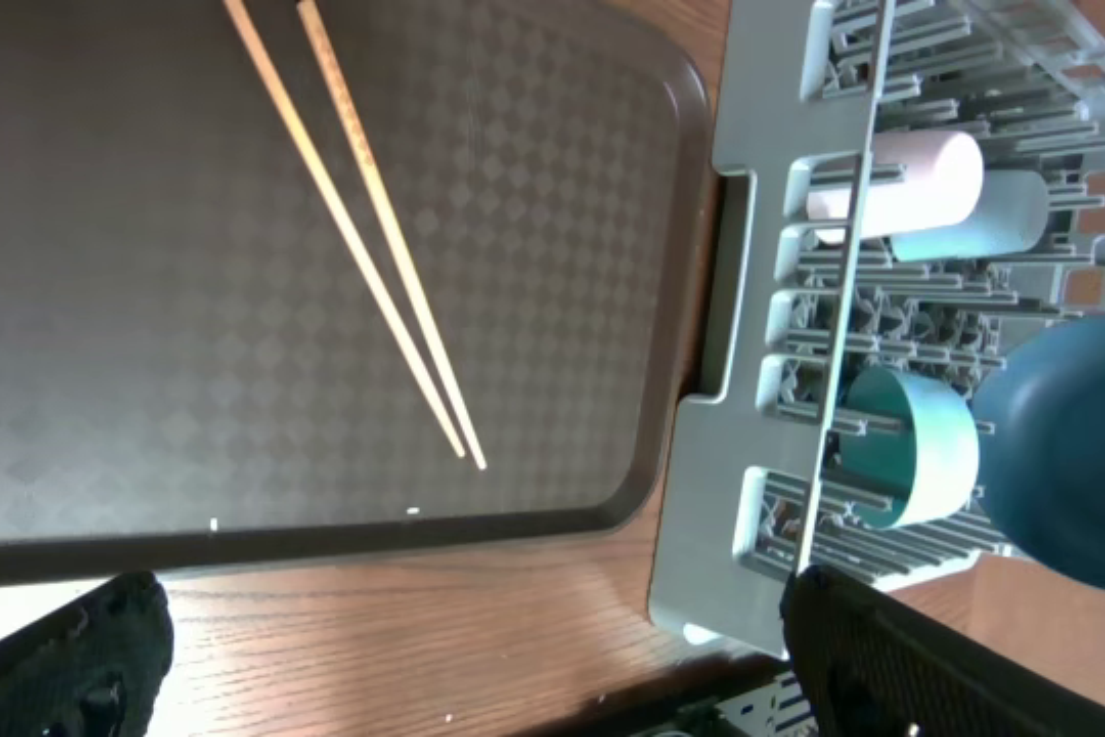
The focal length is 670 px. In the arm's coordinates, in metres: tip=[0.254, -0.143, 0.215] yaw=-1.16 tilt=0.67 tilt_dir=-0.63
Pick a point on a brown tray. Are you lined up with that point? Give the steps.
Brown tray: at (109, 371)
Spot straight below the gripper: (169, 388)
Offset right in the picture ≈ -0.021 m
Offset up in the picture ≈ 0.009 m
Picture right, in the arm's axes = (cos(yaw), sin(yaw)) = (cos(-1.16), sin(-1.16)) = (0.399, -0.917)
Picture up, in the arm's axes = (-sin(yaw), cos(yaw)) = (0.917, 0.399)
Move = offset right × picture right + offset up × picture up = -0.021 × (0.399, -0.917) + 0.009 × (0.917, 0.399) = (0.000, 0.023) m
Goal = tip + move = (0.254, -0.143) + (0.000, 0.023) = (0.254, -0.120) m
Distance to move = √(0.000² + 0.023²) = 0.023 m
Lined up (within 0.02 m)? 0.023 ≥ 0.02, so no
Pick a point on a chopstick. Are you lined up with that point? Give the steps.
Chopstick: at (406, 267)
Spot straight below the gripper: (169, 388)
Offset right in the picture ≈ 0.112 m
Offset up in the picture ≈ 0.052 m
Picture right, in the arm's axes = (cos(yaw), sin(yaw)) = (cos(-1.16), sin(-1.16)) = (0.399, -0.917)
Picture up, in the arm's axes = (-sin(yaw), cos(yaw)) = (0.917, 0.399)
Move = offset right × picture right + offset up × picture up = 0.112 × (0.399, -0.917) + 0.052 × (0.917, 0.399) = (0.092, -0.082) m
Goal = tip + move = (0.254, -0.143) + (0.092, -0.082) = (0.346, -0.225) m
Distance to move = √(0.092² + (-0.082)²) = 0.123 m
Lined up (within 0.02 m)? 0.123 ≥ 0.02, so no
